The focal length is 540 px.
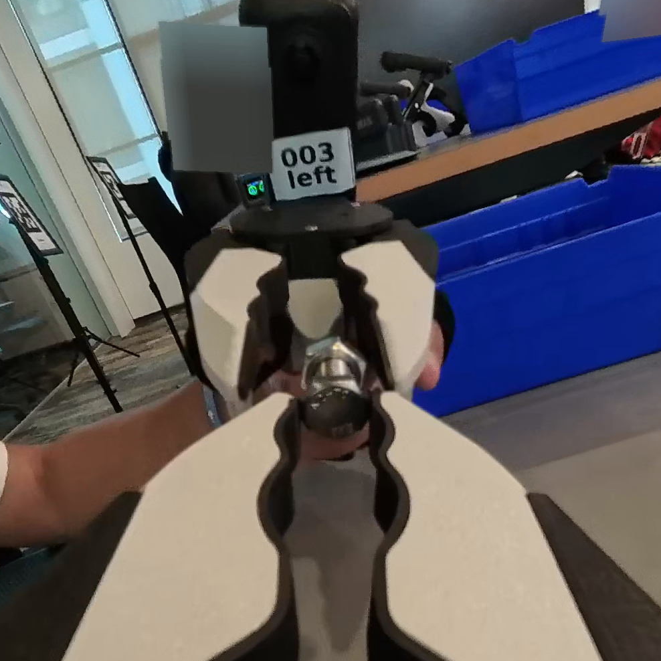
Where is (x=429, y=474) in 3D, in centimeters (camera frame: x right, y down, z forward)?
(1.8, 2.7, 9.4)

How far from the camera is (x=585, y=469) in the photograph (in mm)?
297

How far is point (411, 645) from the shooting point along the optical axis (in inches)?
2.42

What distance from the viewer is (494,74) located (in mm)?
885

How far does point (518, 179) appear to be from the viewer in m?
0.82

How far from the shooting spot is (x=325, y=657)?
8.73 inches

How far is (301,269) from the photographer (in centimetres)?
24.2

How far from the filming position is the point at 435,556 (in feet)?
0.25

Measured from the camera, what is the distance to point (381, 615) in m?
0.07

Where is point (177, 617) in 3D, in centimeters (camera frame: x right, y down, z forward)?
(-2.0, 3.9, 6.6)

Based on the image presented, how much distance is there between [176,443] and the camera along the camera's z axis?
389mm

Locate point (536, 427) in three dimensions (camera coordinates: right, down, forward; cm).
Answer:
(13.9, 6.9, 35.3)
